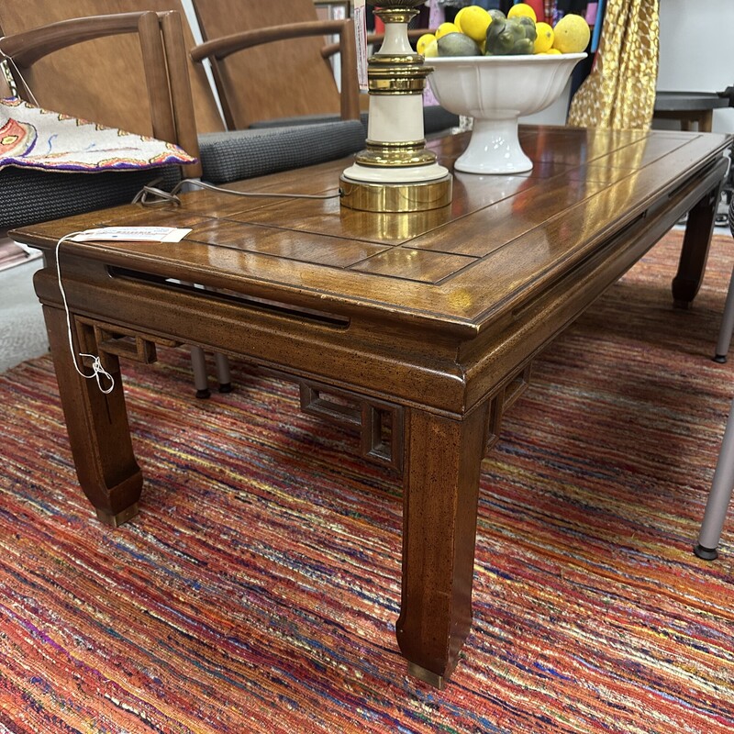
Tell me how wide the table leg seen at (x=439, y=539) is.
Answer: 6.6cm
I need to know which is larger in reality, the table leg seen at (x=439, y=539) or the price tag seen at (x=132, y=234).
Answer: the table leg
